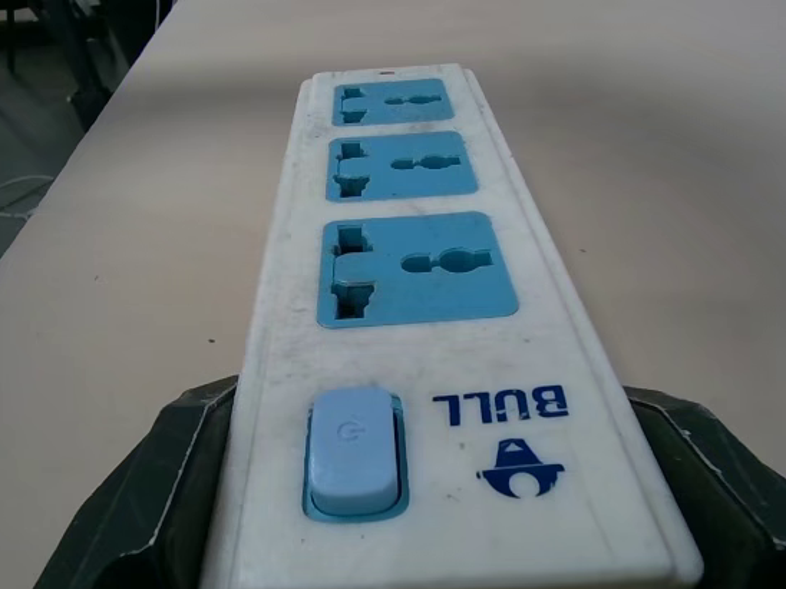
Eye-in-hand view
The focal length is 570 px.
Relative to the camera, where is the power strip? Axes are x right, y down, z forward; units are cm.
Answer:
[0.8, 1.6, 6.9]
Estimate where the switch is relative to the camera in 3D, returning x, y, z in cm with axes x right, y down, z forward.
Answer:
[-0.3, 1.4, 6.7]
